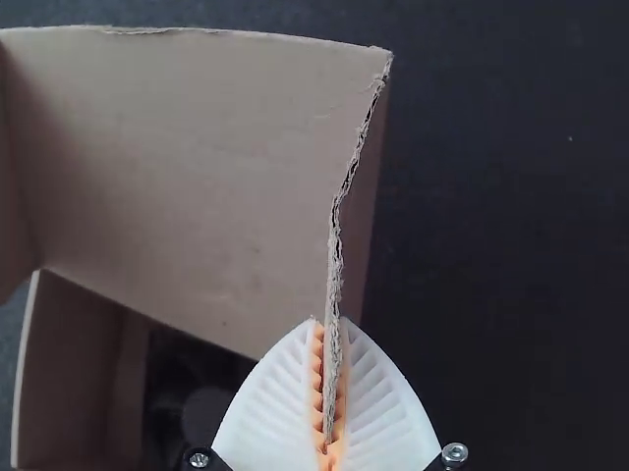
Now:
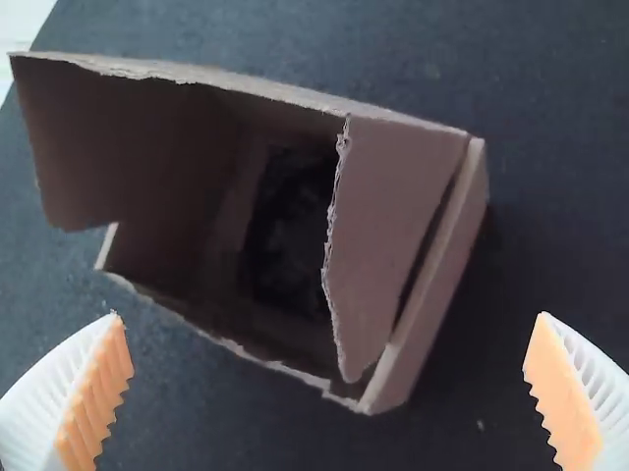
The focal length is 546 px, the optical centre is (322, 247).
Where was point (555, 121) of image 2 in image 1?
[489, 272]
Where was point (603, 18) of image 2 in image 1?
[564, 113]
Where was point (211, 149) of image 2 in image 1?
[95, 323]
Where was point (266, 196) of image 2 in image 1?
[158, 379]
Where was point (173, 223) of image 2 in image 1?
[73, 403]
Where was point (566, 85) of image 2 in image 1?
[506, 221]
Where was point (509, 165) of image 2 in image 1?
[428, 332]
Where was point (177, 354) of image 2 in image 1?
out of view
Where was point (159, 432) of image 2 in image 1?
out of view
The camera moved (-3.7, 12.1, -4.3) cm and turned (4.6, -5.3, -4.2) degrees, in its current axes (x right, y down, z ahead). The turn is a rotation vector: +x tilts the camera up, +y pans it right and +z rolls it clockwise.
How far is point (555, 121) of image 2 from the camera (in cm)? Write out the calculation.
Match in image 1: (489, 272)
Lens distortion: too large to triangulate
Depth ≈ 30.1 cm
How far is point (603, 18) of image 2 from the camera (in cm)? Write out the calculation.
Match in image 1: (564, 113)
Lens distortion: too large to triangulate
Depth ≈ 29.9 cm
